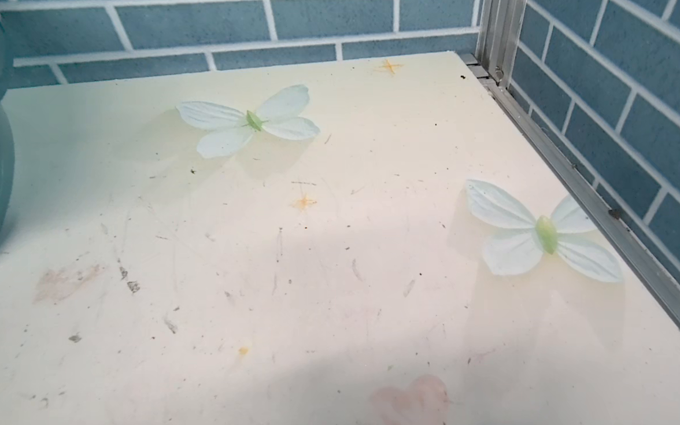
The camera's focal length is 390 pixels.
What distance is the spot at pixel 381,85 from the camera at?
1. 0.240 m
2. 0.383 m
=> 2. 0.383 m
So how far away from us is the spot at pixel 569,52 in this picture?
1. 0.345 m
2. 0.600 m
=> 1. 0.345 m
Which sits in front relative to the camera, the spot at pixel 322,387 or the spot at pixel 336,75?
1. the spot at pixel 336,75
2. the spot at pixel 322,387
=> 2. the spot at pixel 322,387
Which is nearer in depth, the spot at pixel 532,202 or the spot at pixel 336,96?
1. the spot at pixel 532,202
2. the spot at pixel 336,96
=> 1. the spot at pixel 532,202
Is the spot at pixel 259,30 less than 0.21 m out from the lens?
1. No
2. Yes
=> 1. No
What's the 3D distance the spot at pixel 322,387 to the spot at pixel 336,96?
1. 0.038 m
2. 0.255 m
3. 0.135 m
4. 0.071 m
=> 2. 0.255 m
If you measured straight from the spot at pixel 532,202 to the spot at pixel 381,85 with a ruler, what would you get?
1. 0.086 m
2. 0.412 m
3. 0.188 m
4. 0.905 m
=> 3. 0.188 m
